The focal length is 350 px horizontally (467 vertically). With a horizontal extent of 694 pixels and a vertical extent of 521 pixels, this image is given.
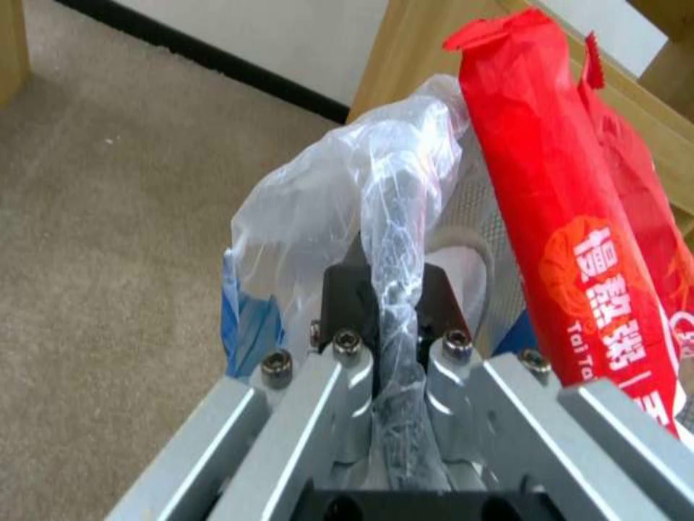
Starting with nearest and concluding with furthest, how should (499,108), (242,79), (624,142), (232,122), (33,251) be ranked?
(499,108), (624,142), (33,251), (232,122), (242,79)

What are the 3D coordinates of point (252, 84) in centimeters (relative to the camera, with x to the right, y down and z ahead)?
(-28.7, -41.2, 107.8)

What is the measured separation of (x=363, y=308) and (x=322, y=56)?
1.109m

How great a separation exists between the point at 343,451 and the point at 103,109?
2.919ft

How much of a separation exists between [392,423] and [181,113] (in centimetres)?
92.4

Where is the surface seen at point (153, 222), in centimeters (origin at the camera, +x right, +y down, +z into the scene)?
(-35.8, -5.7, 65.0)

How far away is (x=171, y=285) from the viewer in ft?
1.957

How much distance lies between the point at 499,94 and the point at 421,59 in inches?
21.05

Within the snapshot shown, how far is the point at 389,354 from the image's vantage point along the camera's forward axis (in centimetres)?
10.2

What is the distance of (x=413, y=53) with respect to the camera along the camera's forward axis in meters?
0.648

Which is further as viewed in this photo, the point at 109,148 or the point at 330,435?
the point at 109,148

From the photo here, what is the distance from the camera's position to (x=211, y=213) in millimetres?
726

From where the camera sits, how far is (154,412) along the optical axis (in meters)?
0.481

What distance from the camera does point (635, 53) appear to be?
3.334ft

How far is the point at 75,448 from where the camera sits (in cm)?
42.2

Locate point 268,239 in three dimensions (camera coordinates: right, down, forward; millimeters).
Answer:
(-38, -9, 171)

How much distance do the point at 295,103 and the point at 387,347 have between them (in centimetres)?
112.4

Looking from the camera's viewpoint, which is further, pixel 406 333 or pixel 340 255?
pixel 340 255

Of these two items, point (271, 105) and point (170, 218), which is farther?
point (271, 105)

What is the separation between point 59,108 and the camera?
2.298 feet

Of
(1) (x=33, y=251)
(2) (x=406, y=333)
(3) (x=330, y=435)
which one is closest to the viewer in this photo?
(3) (x=330, y=435)

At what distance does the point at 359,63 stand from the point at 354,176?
108.3cm

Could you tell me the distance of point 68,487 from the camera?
0.400 meters
